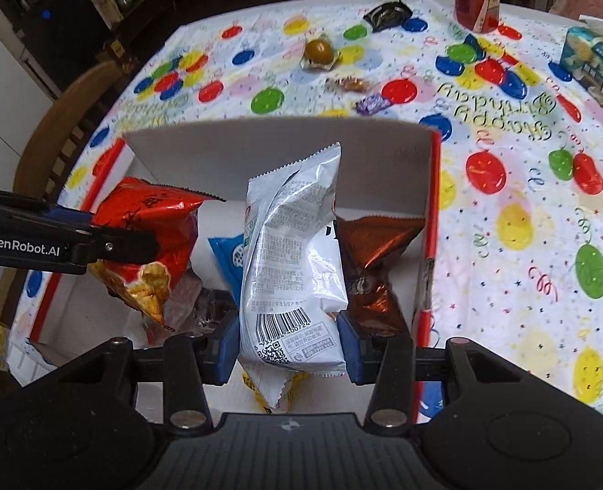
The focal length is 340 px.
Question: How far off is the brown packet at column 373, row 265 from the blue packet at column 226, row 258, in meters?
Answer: 0.125m

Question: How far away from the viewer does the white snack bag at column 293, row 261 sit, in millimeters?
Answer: It's about 134mm away.

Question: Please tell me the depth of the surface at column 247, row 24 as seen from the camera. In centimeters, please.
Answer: It's roughly 53.3cm from the lens.

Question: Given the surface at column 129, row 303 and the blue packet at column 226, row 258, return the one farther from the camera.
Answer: The blue packet at column 226, row 258 is the farther one.

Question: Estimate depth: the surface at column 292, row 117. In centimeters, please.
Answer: About 23.3cm from the camera.

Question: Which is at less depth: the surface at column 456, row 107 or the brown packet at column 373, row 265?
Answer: The nearer one is the brown packet at column 373, row 265.

